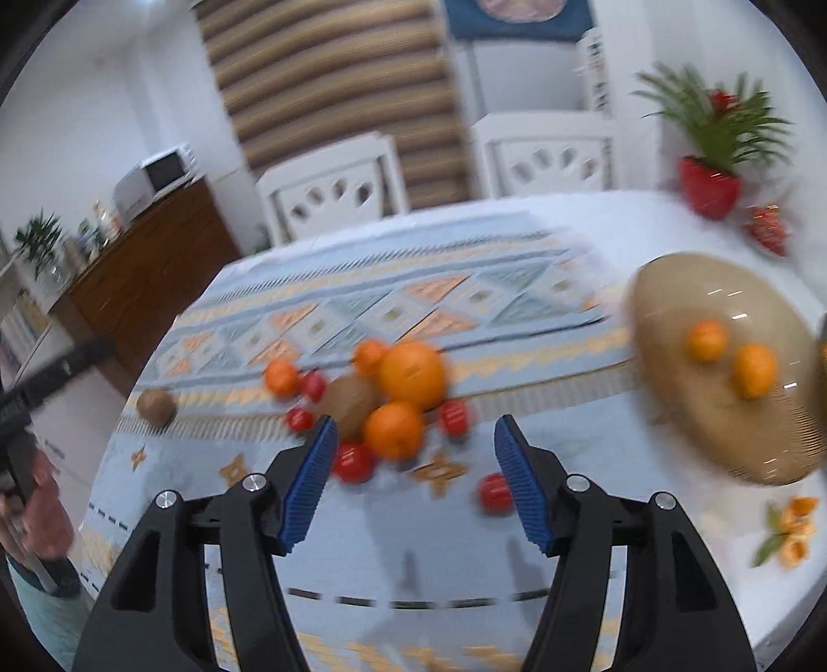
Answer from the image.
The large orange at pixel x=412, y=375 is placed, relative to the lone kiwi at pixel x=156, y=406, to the right in this shot.
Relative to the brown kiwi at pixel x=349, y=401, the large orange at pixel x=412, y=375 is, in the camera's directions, 49mm to the right, 20mm up and 0mm forward.
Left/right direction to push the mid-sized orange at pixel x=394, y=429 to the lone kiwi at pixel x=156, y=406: left.
